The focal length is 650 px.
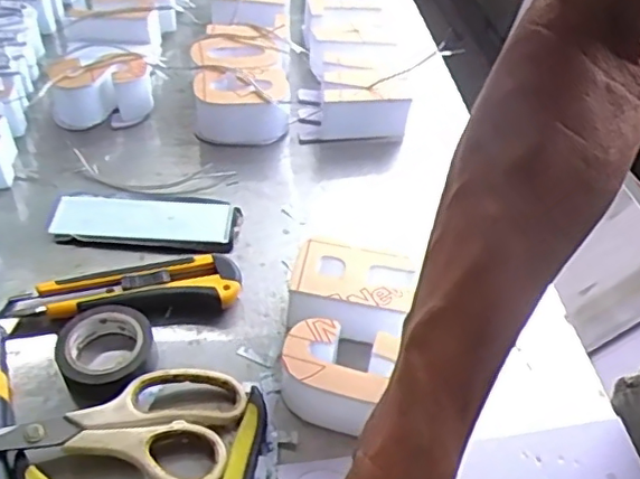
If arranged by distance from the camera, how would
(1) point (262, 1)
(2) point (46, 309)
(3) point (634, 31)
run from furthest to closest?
(1) point (262, 1) → (2) point (46, 309) → (3) point (634, 31)

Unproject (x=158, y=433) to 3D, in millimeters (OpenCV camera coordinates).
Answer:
(-94, 113, 379)

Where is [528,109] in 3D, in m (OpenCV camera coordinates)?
(0.092, -0.057, 0.287)

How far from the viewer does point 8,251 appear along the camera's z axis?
48.9 cm

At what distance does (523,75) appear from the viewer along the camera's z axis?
0.292 metres

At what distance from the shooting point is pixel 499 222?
10.78 inches

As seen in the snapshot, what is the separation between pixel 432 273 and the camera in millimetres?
278

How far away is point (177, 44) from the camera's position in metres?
0.746

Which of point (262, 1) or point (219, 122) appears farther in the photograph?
point (262, 1)

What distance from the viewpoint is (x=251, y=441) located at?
0.385 metres

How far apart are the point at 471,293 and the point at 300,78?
0.486 metres

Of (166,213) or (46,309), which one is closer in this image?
(46,309)

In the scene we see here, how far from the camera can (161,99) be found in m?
0.646

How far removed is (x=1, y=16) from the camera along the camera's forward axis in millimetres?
636

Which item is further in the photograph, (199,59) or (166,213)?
(199,59)

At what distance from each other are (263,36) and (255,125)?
0.364 feet

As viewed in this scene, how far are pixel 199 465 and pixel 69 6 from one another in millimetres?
609

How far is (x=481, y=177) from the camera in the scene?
28.4 cm

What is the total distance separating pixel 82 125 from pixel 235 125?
14.3 centimetres

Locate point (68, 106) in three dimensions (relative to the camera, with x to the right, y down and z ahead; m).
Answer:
(-0.226, -0.119, 0.585)

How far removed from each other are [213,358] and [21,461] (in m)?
0.127

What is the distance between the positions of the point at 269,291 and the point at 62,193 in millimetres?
200

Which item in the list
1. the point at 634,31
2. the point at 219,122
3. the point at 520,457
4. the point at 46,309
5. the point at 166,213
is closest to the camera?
the point at 634,31
